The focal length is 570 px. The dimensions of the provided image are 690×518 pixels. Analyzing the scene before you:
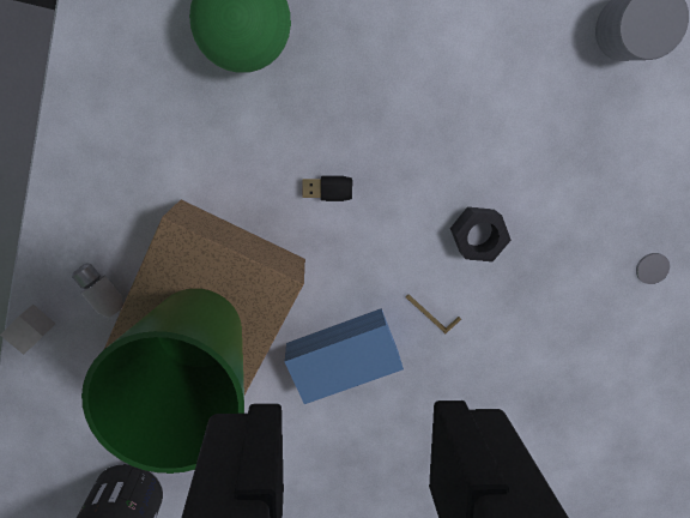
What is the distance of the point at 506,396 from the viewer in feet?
1.429

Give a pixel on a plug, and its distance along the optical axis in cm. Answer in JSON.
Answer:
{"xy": [328, 188], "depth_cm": 36.9}

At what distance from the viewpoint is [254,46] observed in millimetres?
301

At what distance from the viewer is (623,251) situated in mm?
404

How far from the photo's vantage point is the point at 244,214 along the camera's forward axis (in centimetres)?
38.2

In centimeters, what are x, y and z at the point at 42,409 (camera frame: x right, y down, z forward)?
(-22.7, 11.3, 42.0)

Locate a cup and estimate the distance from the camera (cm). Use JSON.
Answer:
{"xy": [167, 381], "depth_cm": 33.4}

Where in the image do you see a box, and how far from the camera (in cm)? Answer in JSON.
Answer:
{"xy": [221, 270], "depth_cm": 34.0}

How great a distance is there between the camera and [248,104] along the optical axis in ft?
1.179

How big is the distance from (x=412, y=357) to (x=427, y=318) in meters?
0.033

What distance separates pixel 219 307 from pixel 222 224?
0.069m

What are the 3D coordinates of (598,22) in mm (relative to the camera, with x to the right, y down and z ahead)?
(154, -145, 352)

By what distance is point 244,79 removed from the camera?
1.163 feet

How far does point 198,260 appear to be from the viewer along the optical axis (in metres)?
0.337

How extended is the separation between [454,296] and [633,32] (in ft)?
0.638

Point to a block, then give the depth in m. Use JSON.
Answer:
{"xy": [343, 356], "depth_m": 0.387}

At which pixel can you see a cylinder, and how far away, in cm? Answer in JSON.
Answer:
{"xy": [642, 24], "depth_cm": 32.9}

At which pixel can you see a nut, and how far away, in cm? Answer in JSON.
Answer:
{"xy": [490, 244], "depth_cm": 38.8}

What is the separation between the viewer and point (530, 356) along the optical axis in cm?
42.6
